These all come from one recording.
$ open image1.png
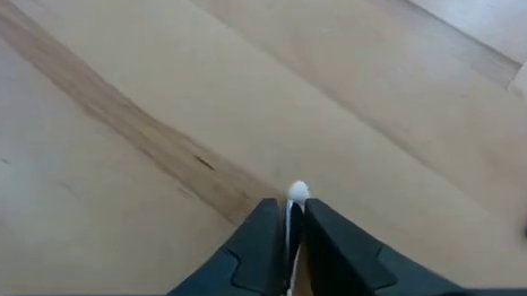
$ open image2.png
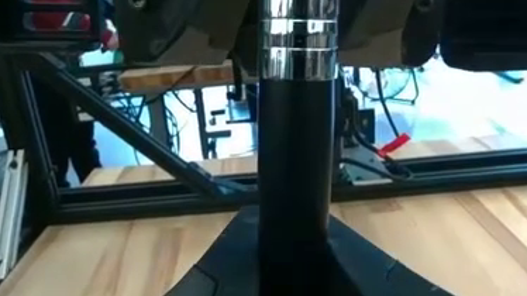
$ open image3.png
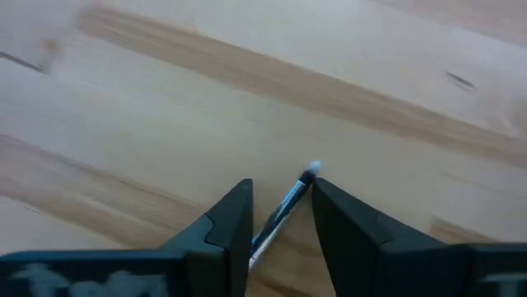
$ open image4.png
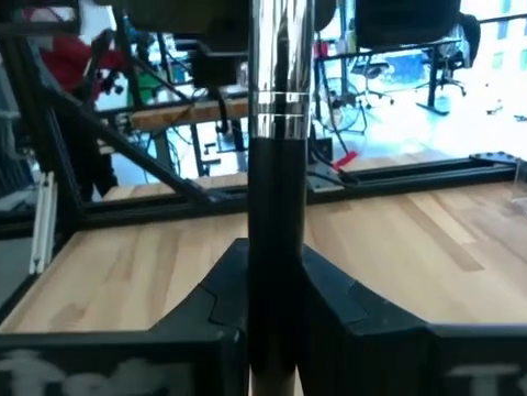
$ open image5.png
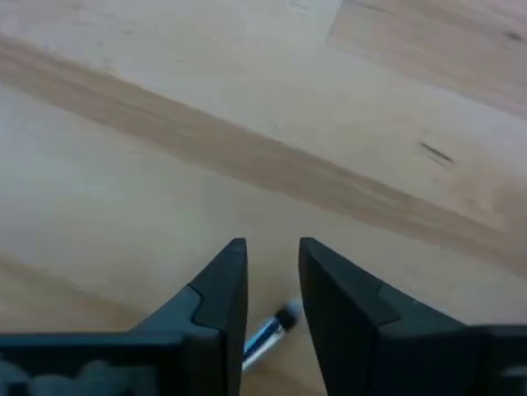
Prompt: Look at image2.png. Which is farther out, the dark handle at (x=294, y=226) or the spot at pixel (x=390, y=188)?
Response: The spot at pixel (x=390, y=188)

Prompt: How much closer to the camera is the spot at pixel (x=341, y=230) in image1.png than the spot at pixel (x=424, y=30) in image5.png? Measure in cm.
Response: 5.6cm

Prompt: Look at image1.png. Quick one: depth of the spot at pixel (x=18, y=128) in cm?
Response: 11.8cm

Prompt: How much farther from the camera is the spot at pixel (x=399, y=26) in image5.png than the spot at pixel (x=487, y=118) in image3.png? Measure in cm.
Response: 2.7cm

